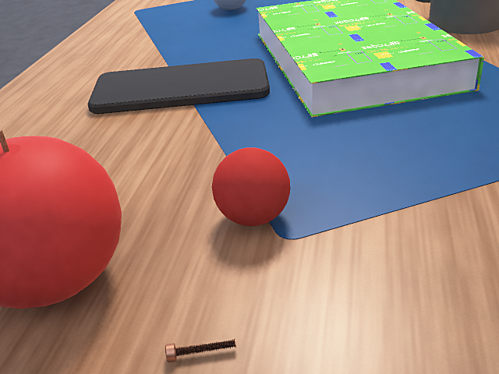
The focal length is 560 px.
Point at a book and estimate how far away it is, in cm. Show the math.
Pixel: (364, 54)
Edges: (277, 63), (456, 39)
Size in pixels = sqrt((456 - 277)^2 + (63 - 39)^2) = 181 px
Real size: about 15.0 cm
Depth = focal length * real size / size in pixels = 560 * 15.0 / 181 = 46.4 cm
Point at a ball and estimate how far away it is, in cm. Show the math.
Pixel: (251, 186)
Edges: (251, 147), (251, 225)
Size in pixels = 225 - 147 = 78 px
Real size: about 4.1 cm
Depth = focal length * real size / size in pixels = 560 * 4.1 / 78 = 29.4 cm
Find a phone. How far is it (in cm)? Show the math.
Pixel: (179, 86)
Edges: (91, 94), (266, 77)
Size in pixels = sqrt((266 - 91)^2 + (94 - 77)^2) = 176 px
Real size: about 14.5 cm
Depth = focal length * real size / size in pixels = 560 * 14.5 / 176 = 46.1 cm
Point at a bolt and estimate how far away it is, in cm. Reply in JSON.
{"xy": [188, 350], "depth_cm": 23.9}
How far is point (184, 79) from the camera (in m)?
0.472
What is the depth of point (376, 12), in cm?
51.9
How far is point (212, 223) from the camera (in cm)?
31.9
